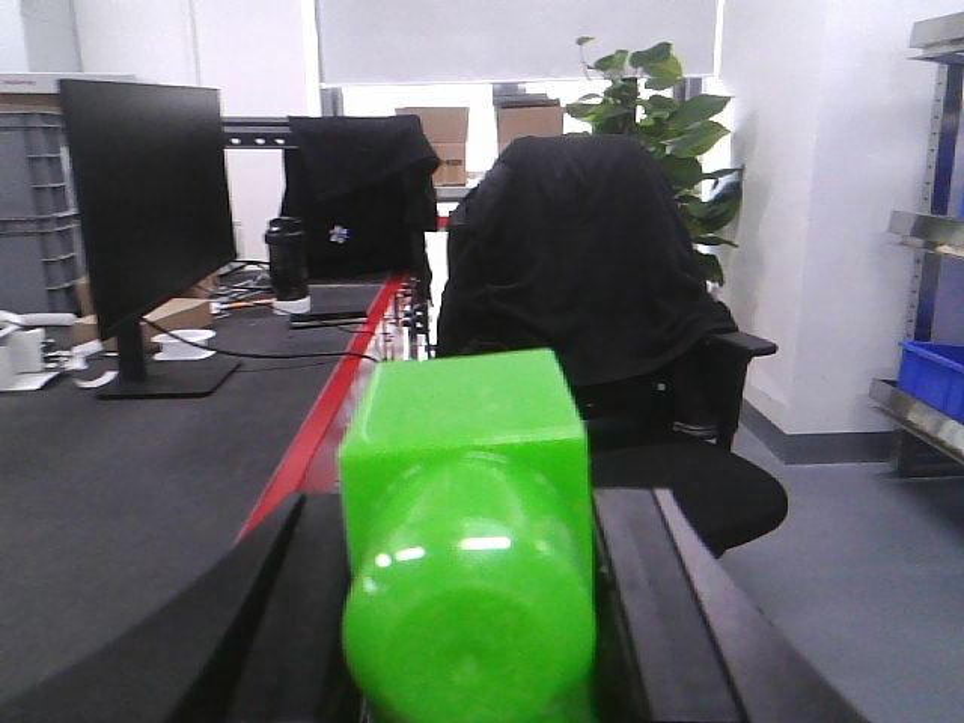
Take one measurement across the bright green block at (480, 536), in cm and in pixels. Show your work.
Actual size ~ 2.8 cm
Edges: (348, 539), (590, 535)
Size in pixels = sqrt((590 - 348)**2 + (539 - 535)**2) = 242 px
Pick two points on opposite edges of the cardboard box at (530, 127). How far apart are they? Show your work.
Actual size ~ 24.3 cm
Edges: (497, 130), (563, 126)
Size in pixels = sqrt((563 - 497)**2 + (130 - 126)**2) = 66 px
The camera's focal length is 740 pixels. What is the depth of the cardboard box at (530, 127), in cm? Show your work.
Depth = focal length * actual size / size in pixels = 740 * 24.3 / 66 = 272.5 cm
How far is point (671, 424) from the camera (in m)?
1.825
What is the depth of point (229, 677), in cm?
7.5
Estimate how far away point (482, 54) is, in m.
3.045
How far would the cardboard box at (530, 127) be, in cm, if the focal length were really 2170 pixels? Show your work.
Depth = focal length * actual size / size in pixels = 2170 * 24.3 / 66 = 799.0 cm
